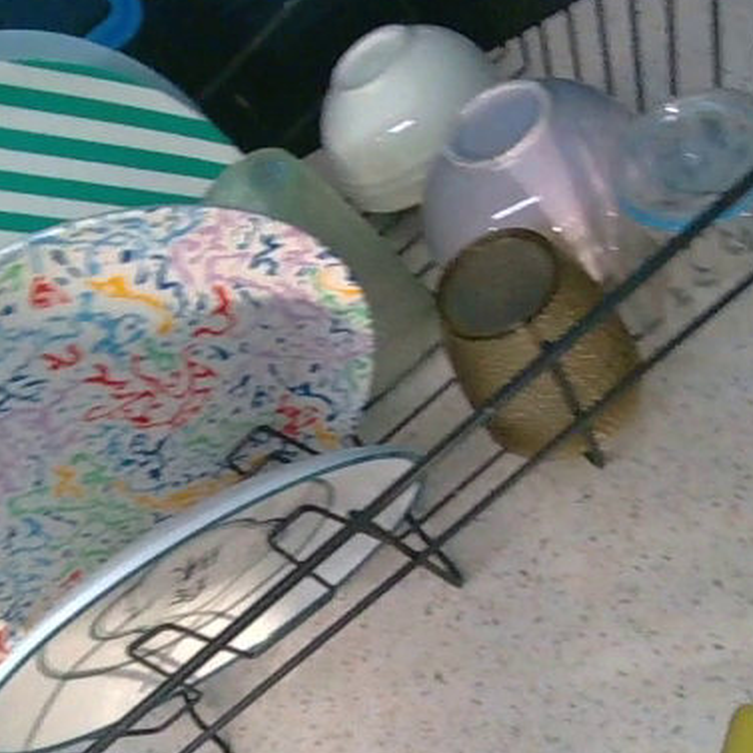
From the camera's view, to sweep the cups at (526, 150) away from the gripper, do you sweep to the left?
no
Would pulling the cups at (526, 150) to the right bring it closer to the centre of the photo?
no
